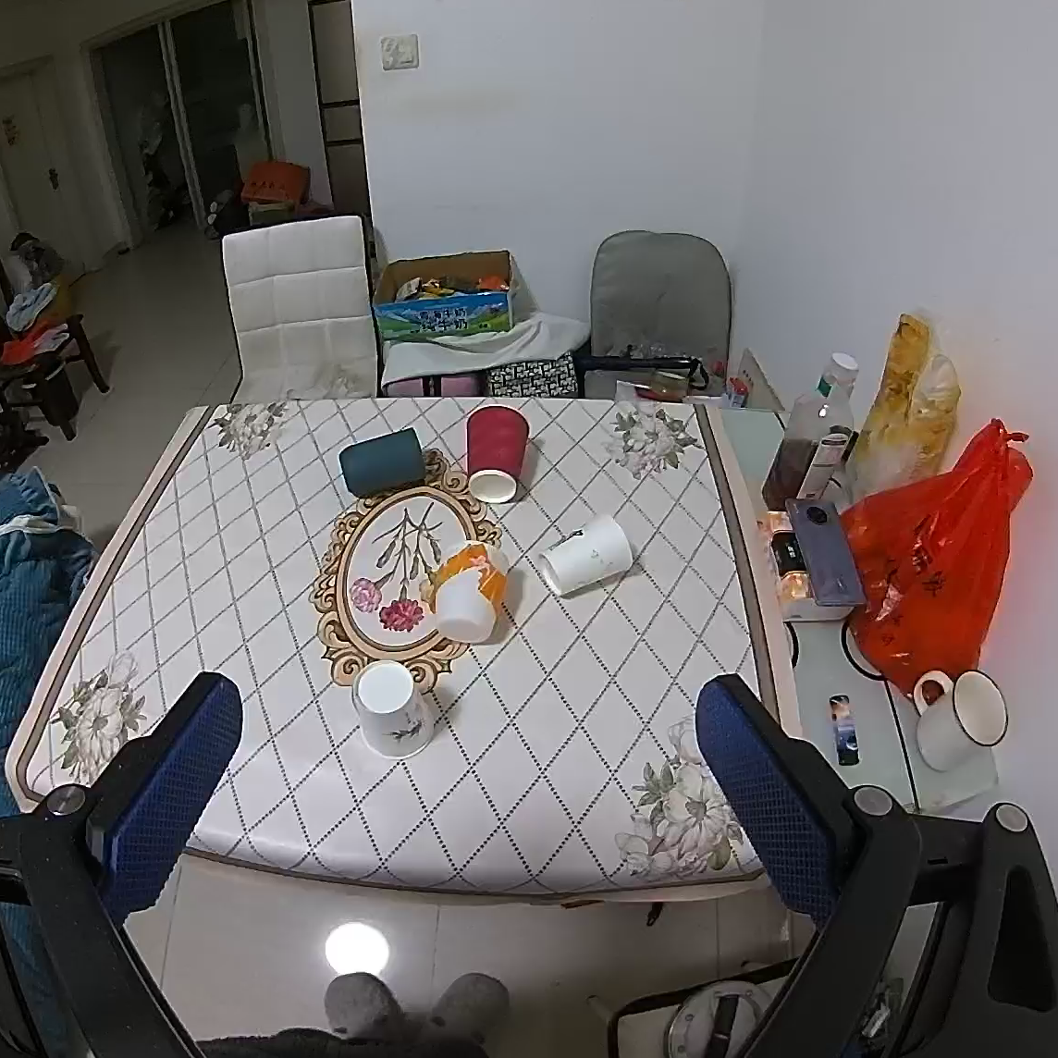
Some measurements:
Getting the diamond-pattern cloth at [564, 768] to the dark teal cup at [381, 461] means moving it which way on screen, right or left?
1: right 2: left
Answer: 2: left
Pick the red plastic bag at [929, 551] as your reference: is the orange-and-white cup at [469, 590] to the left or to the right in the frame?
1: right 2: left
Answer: 2: left
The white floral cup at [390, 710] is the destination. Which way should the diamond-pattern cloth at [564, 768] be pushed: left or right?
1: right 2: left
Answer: 2: left
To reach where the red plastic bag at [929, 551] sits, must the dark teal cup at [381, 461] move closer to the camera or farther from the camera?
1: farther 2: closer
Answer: 2: closer
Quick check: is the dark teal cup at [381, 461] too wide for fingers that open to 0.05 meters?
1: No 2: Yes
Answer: 2: Yes
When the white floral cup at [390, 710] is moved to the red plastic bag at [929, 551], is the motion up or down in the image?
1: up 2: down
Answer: 1: up
